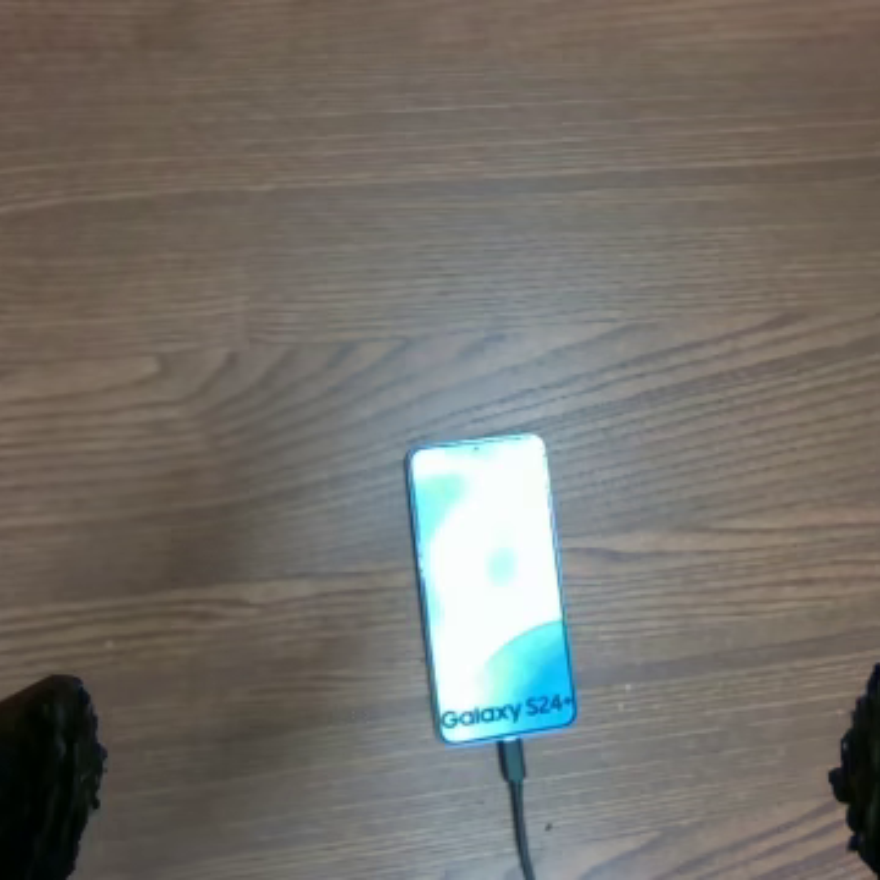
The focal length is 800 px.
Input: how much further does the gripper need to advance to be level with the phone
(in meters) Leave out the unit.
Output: 0.288
